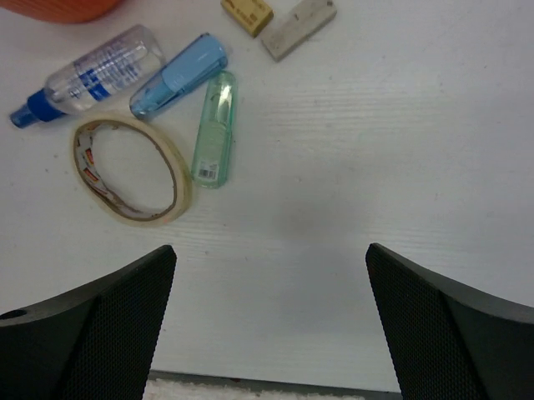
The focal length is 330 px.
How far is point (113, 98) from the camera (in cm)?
26.0
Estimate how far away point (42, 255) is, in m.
0.287
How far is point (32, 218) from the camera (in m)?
0.284
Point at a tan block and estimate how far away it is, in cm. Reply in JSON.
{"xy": [247, 12], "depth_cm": 22.9}
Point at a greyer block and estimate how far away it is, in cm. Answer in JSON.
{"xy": [299, 29], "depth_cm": 22.8}
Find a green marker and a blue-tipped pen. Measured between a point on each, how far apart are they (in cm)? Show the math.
Green marker: at (214, 129), depth ≈ 24.1 cm
Blue-tipped pen: at (180, 75), depth ≈ 24.0 cm
Difference in the image plane ≈ 4.7 cm
Depth difference = 24.1 - 24.0 = 0.1 cm
Distance = sqrt(difference in the image plane^2 + depth difference^2) = sqrt(4.7^2 + 0.1^2) = 4.7 cm
